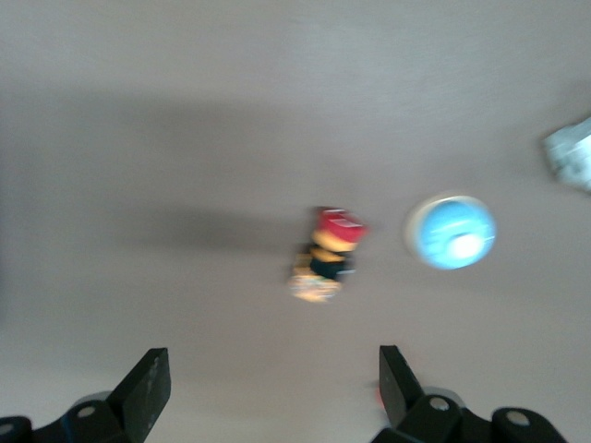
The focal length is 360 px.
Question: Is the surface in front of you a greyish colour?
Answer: Yes, the surface is a plain grey.

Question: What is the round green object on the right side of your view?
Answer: It's blue, not green, and looks like a shiny dome.

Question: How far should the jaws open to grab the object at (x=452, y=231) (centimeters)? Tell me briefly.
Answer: 8.2 centimeters wide.

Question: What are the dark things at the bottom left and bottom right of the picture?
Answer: They are the two black fingers of your gripper.

